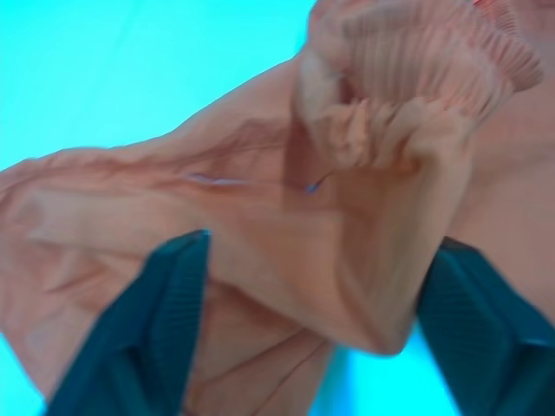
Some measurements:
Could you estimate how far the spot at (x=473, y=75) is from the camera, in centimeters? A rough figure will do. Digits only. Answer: 8
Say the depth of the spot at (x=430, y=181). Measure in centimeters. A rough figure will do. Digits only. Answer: 7
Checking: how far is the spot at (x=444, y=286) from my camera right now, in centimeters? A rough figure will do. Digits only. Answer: 7
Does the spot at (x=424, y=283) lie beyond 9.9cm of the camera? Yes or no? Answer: No
